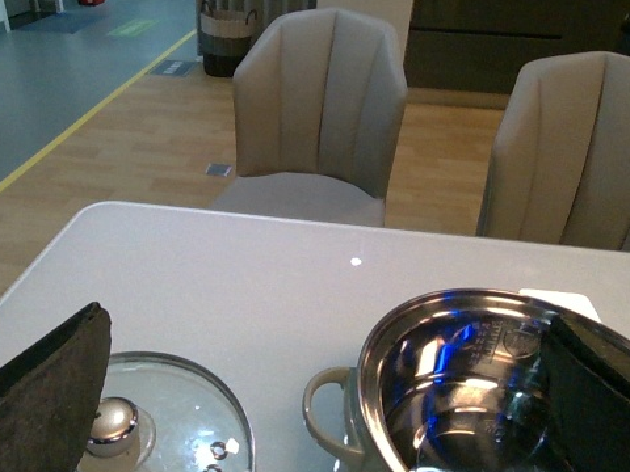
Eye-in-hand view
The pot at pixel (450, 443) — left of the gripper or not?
No
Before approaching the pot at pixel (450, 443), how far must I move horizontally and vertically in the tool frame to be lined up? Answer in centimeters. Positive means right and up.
13.4, -30.1
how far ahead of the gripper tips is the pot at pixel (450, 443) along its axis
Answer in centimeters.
19.6
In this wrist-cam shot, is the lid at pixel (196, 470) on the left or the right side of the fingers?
left
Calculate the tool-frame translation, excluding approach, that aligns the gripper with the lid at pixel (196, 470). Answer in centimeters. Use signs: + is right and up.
-7.6, -34.3
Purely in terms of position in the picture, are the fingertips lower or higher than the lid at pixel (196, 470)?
Higher
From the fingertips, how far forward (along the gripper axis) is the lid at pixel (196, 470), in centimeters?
20.2
